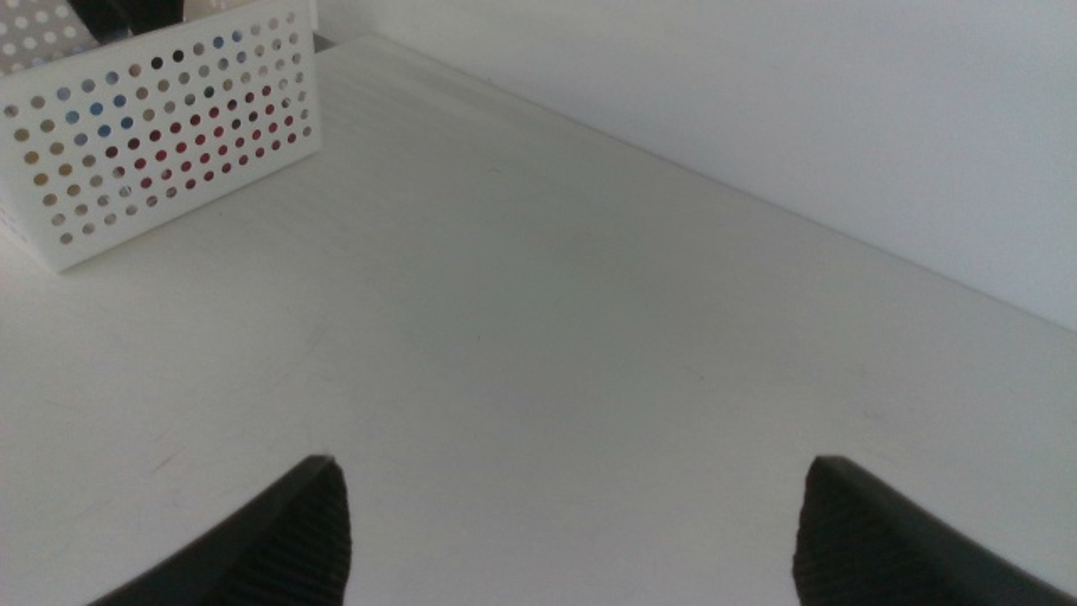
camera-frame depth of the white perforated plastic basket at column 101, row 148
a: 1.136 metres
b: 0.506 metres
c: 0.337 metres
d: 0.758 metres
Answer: b: 0.506 metres
